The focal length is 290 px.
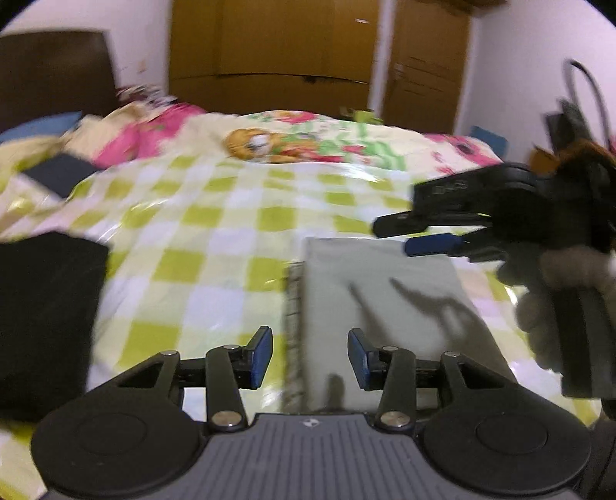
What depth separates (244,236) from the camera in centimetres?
37.1

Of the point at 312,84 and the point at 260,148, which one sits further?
the point at 312,84

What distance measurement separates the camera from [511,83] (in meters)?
1.736

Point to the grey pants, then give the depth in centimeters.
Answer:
(384, 299), 26.9 centimeters

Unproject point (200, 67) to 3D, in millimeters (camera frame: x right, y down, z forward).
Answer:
(-869, -1572, 1737)

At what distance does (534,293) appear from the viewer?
135 mm

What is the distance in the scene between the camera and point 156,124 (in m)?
0.888

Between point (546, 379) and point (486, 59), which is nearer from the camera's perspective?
point (546, 379)

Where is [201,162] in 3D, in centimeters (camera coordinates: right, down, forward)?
(-23.3, -22.0, 55.2)

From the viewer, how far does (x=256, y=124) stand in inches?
36.75

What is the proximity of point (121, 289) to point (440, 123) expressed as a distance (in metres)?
3.308

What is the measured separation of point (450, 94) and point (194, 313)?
3.323 m

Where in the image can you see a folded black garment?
[42,315]

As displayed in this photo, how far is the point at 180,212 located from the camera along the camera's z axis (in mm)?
400

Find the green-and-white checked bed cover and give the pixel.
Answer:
(215,246)

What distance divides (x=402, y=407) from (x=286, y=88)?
7.752 feet

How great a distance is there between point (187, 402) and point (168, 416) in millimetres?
162

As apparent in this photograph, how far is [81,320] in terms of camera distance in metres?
0.204

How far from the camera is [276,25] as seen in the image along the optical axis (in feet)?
5.206

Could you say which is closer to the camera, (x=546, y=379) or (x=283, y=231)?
(x=546, y=379)
